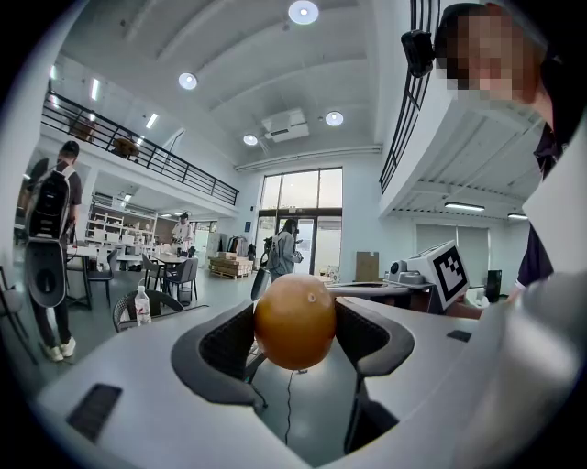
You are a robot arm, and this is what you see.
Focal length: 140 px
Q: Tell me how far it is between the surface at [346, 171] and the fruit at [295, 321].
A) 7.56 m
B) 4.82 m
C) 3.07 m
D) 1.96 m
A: B)
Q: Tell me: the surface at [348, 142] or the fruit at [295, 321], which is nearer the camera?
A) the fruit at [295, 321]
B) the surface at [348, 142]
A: A)
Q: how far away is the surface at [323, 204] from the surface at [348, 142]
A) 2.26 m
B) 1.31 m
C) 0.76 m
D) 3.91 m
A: A)
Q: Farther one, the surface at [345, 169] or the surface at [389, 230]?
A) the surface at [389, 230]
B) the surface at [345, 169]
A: B)
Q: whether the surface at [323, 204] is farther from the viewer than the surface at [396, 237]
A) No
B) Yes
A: B)
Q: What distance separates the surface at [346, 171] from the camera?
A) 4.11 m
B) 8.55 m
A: A)
